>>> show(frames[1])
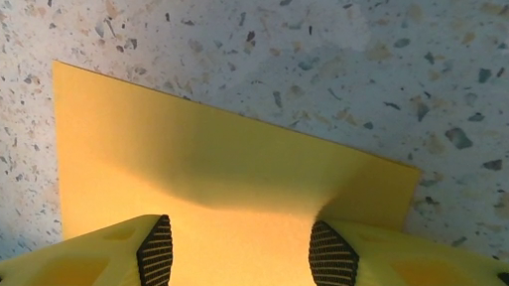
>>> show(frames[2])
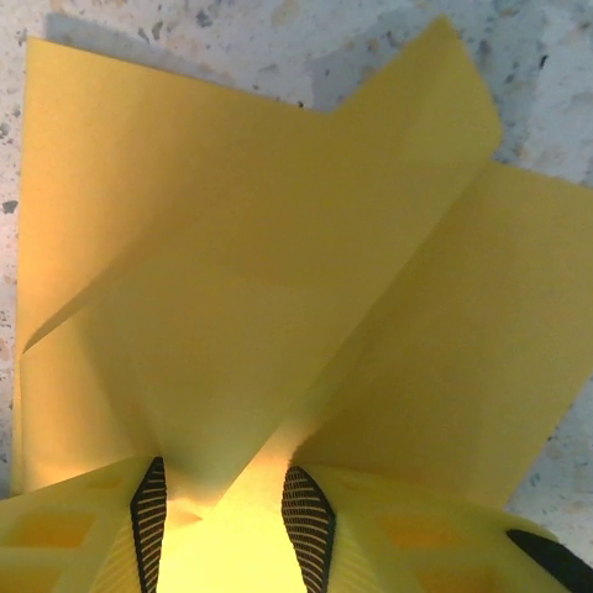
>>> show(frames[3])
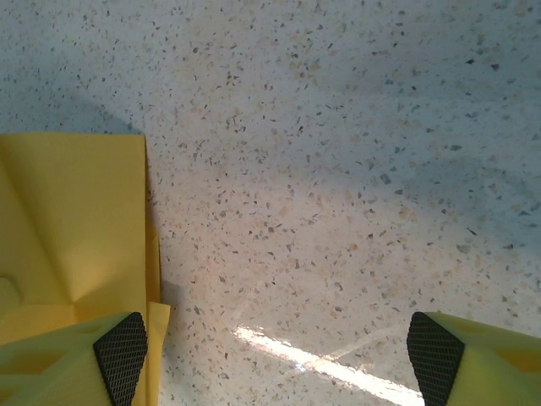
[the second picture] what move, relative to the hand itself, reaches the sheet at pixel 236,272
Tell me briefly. Move the gripper 0.000 m to the right, 0.042 m up and 0.005 m forward.
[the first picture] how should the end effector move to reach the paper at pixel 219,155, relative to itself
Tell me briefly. Go 0.007 m to the left, 0.015 m up and 0.010 m forward.
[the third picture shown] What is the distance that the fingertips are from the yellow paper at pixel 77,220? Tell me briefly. Roughly 0.149 m.
